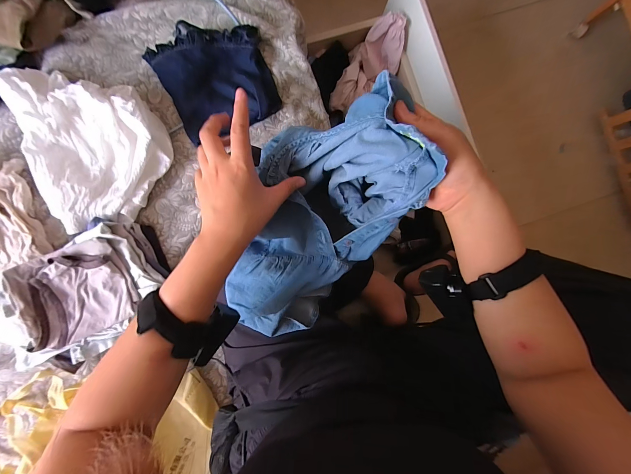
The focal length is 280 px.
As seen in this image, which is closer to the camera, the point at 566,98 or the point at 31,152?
the point at 31,152

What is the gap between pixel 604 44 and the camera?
114.4 centimetres

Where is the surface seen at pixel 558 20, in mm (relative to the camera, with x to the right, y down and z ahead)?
(1077, -961, 1241)

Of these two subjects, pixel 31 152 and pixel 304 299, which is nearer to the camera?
pixel 304 299

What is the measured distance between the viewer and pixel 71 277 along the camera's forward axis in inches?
18.94

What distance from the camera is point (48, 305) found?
1.565 feet

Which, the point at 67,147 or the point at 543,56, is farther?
the point at 543,56

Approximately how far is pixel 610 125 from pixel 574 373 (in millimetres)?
1483

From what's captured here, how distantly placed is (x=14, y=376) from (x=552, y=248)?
2073 millimetres

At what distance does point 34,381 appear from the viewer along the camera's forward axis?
50.4 centimetres

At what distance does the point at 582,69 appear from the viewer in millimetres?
1238

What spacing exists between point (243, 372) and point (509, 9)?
6.182ft

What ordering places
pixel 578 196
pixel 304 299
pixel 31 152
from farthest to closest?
pixel 578 196
pixel 31 152
pixel 304 299

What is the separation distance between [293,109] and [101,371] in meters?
0.525

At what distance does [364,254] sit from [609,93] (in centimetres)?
154.5

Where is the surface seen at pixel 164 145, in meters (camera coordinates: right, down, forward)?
(-0.282, -0.170, 0.519)

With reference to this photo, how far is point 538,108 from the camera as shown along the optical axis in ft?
4.717

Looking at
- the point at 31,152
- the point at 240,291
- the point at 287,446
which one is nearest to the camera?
the point at 287,446

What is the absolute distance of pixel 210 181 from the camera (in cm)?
30.2

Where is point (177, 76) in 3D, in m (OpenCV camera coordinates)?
(-0.259, -0.300, 0.524)

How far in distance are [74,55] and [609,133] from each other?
6.036 ft

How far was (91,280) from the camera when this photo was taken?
48.6cm

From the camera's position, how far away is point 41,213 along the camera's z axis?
0.524 m
